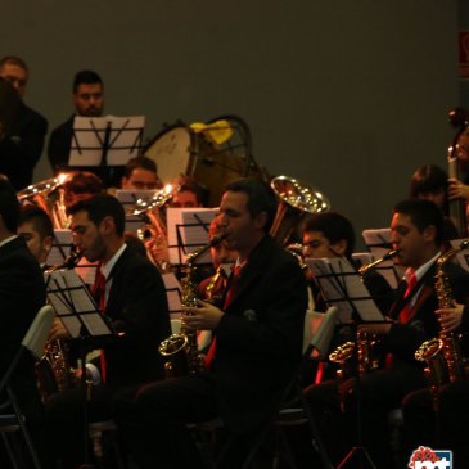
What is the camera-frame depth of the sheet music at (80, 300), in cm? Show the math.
Edges: (53, 270), (92, 336)
Real span across the line of sight ≈ 32.2 cm
Apparent span = √((92 − 53)² + (336 − 270)²) = 77 px
Focal length ≈ 3110 px
Distance from the camera = focal length × real span ÷ apparent span = 3110 × 32.2 ÷ 77 = 1300.5 cm
